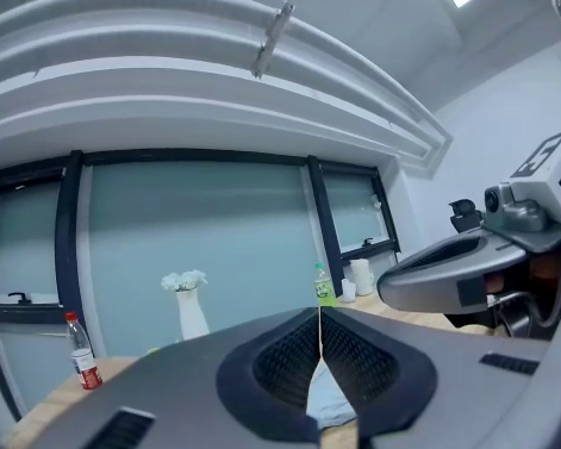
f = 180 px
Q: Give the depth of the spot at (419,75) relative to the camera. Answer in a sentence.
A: The spot at (419,75) lies at roughly 64.7 inches from the camera.
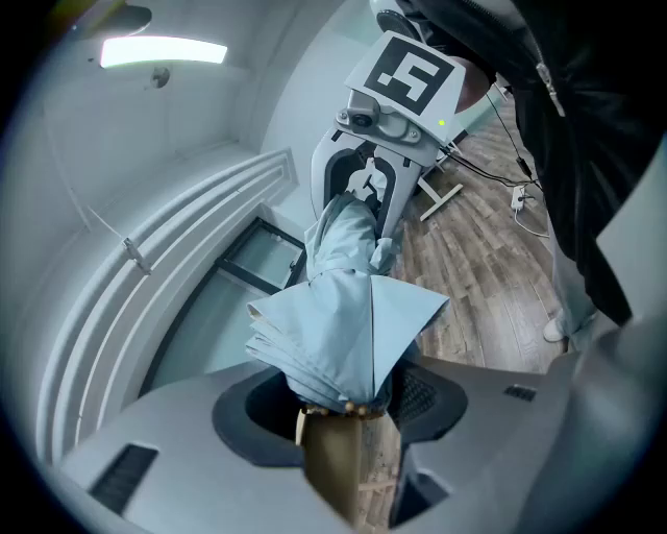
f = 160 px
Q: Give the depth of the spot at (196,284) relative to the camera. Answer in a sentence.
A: The spot at (196,284) lies at roughly 48.8 inches from the camera.
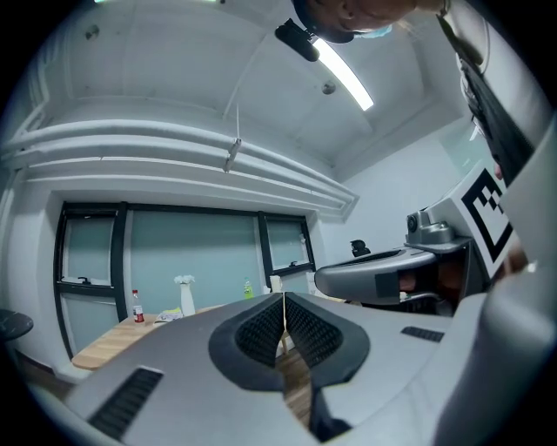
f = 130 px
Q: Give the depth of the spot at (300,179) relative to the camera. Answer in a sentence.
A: The spot at (300,179) lies at roughly 63.1 inches from the camera.
